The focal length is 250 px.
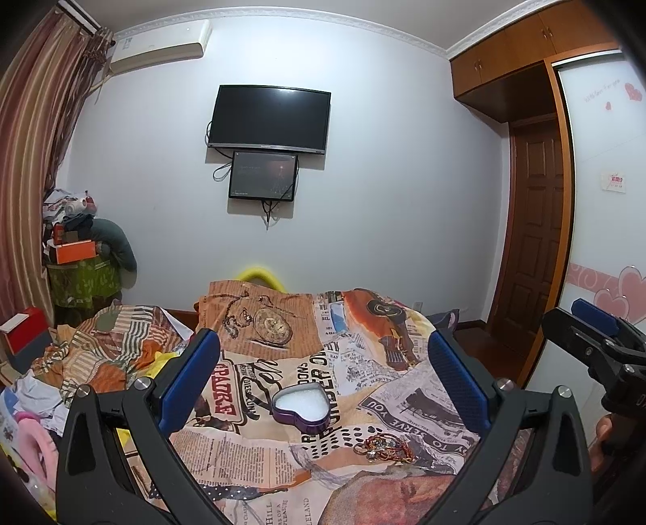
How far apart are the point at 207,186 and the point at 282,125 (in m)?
0.600

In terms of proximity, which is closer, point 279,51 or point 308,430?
point 308,430

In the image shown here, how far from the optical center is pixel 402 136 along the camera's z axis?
156.4 centimetres

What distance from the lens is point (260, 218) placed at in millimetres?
1502

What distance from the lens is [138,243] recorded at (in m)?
1.349

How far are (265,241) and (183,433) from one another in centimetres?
133.6

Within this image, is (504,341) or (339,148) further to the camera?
(504,341)

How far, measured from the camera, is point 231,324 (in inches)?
25.93

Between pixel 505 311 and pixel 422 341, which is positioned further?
pixel 505 311

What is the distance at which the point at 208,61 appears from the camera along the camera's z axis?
1185mm

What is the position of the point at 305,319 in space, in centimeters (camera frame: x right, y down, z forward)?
(-6.5, 20.7, 84.9)

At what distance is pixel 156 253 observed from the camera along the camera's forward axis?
54.93 inches

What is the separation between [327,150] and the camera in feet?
4.902

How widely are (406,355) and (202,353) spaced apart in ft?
2.243

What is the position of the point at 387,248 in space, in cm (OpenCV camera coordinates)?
(44.8, -8.0, 170.8)

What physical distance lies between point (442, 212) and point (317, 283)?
1099 mm

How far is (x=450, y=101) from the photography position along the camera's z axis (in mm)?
1574

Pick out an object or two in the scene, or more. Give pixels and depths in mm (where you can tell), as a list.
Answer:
- red box (20,327)
- purple heart-shaped box (301,409): 360 mm
- cluttered stand (81,275)
- bedspread (404,408): 370 mm
